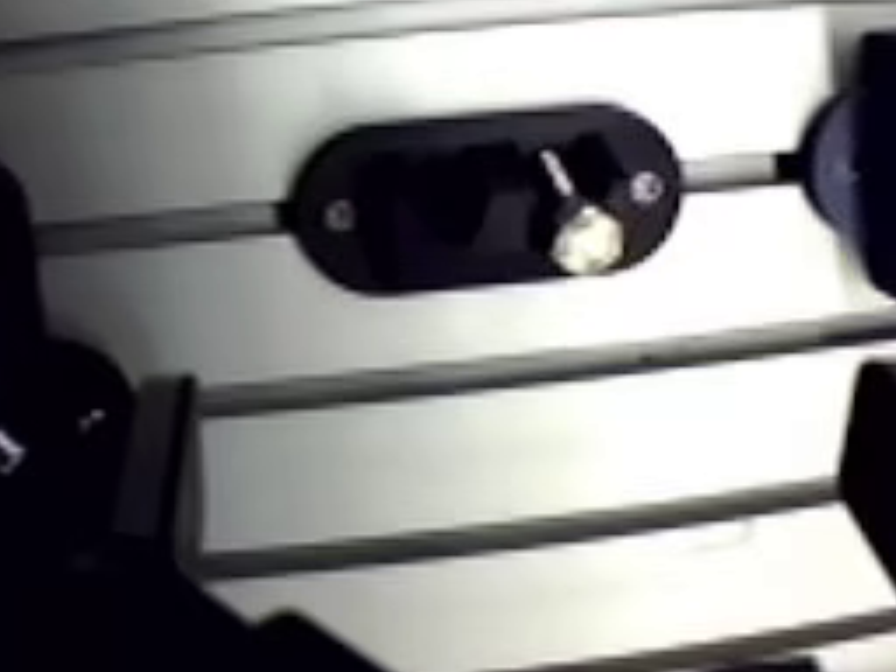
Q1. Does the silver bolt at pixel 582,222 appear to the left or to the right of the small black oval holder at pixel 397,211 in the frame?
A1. right

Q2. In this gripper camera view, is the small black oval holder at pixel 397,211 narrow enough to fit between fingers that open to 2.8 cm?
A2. No

